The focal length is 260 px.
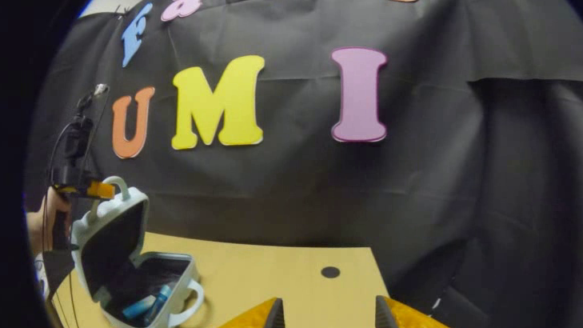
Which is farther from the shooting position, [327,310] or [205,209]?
[205,209]

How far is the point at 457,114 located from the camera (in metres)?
0.72

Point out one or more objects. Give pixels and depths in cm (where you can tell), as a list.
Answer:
- open suitcase (132, 268)
- black cloth wall (456, 169): 72.5 cm

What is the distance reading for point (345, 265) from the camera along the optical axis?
28.06 inches

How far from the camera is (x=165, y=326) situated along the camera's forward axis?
1.215 feet

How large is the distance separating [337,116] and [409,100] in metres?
0.23

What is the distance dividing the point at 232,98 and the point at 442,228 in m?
0.84

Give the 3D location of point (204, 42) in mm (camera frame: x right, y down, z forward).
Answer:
(-309, -497, 793)

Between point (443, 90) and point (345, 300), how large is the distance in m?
0.76

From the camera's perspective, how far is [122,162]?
0.88m

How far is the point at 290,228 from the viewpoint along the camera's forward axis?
32.42 inches

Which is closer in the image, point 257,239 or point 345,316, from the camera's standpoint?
point 345,316

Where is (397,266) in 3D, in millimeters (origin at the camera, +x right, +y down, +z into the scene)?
(369, 393, 799)

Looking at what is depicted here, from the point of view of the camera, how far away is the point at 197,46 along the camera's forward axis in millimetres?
802

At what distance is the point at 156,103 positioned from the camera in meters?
0.85

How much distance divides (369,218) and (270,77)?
1.908 feet

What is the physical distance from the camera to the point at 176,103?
843 mm
